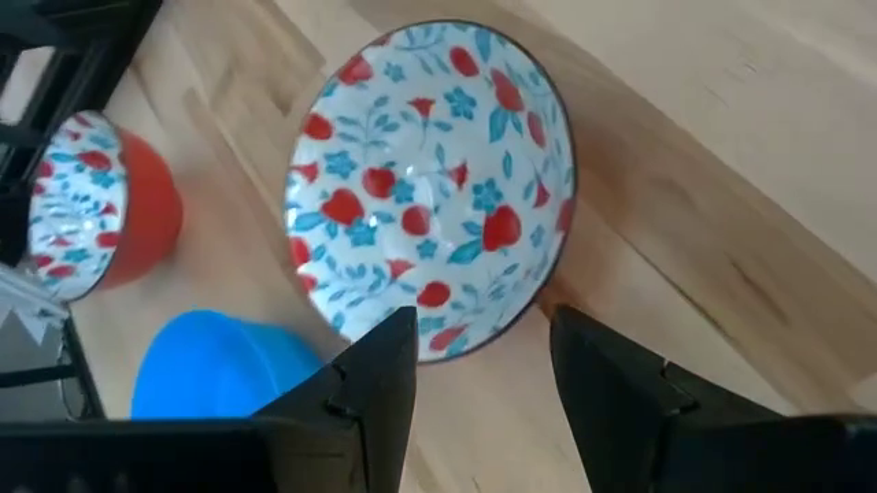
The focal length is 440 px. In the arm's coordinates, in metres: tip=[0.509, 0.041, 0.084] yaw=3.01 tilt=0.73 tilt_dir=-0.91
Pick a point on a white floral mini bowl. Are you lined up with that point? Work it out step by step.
White floral mini bowl: at (430, 182)
Where the gripper would land if lowered vertically: (529, 318)
Offset right in the picture ≈ -0.062 m
Offset up in the picture ≈ 0.059 m
Picture right, in the arm's axes = (cos(yaw), sin(yaw)) = (cos(3.01), sin(3.01)) = (-0.991, 0.131)
Picture up, in the arm's axes = (-sin(yaw), cos(yaw)) = (-0.131, -0.991)
Move = offset right · picture right + offset up · picture up = -0.062 · (-0.991, 0.131) + 0.059 · (-0.131, -0.991) = (0.054, -0.067) m
Target = tip + move = (0.509, 0.041) + (0.054, -0.067) = (0.563, -0.026) m
Distance to move = √(0.054² + (-0.067)²) = 0.086 m
Lined up (within 0.02 m)? 0.086 ≥ 0.02, so no
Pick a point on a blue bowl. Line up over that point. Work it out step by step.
Blue bowl: at (224, 362)
Where the gripper would land if lowered vertically: (529, 318)
Offset right in the picture ≈ -0.203 m
Offset up in the picture ≈ -0.031 m
Picture right, in the arm's axes = (cos(yaw), sin(yaw)) = (cos(3.01), sin(3.01)) = (-0.991, 0.131)
Picture up, in the arm's axes = (-sin(yaw), cos(yaw)) = (-0.131, -0.991)
Move = offset right · picture right + offset up · picture up = -0.203 · (-0.991, 0.131) + (-0.031) · (-0.131, -0.991) = (0.205, 0.004) m
Target = tip + move = (0.509, 0.041) + (0.205, 0.004) = (0.714, 0.045) m
Distance to move = √(0.205² + 0.004²) = 0.205 m
Lined up before moving (within 0.02 m)? 0.205 ≥ 0.02, so no
